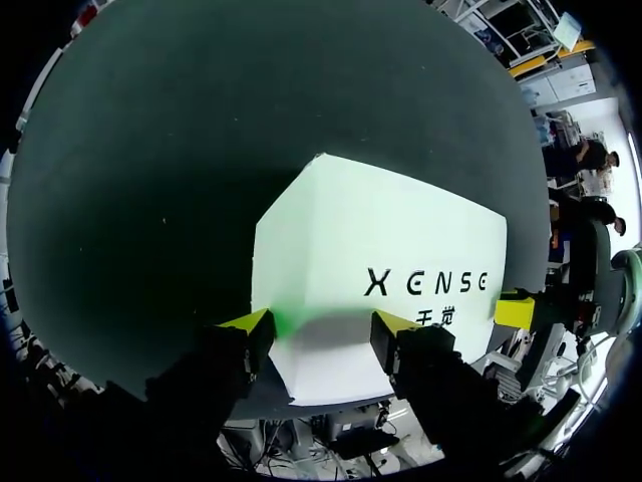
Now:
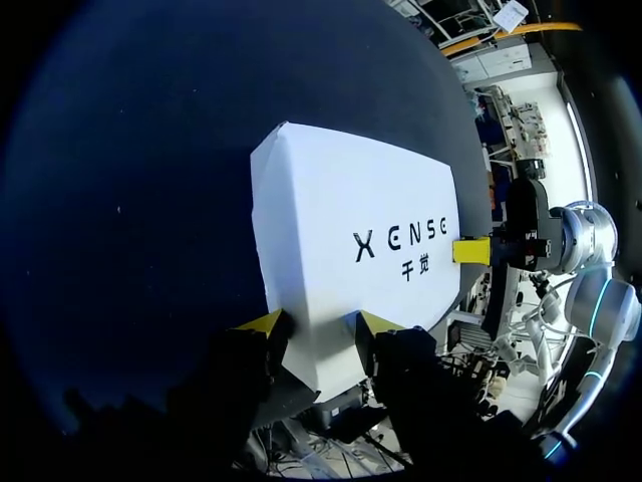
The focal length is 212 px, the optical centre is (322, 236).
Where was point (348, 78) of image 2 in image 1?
[399, 106]
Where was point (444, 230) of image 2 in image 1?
[483, 286]
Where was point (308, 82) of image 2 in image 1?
[353, 111]
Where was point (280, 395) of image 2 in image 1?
[275, 400]
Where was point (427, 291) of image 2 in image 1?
hidden
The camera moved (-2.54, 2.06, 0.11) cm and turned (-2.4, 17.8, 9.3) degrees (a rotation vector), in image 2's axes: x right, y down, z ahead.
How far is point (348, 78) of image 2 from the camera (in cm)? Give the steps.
Match in image 1: (399, 106)
Lens distortion: too large to triangulate
Estimated depth ≈ 16.1 cm
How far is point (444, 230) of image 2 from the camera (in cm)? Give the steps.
Match in image 1: (483, 286)
Lens distortion: too large to triangulate
Estimated depth ≈ 16.9 cm
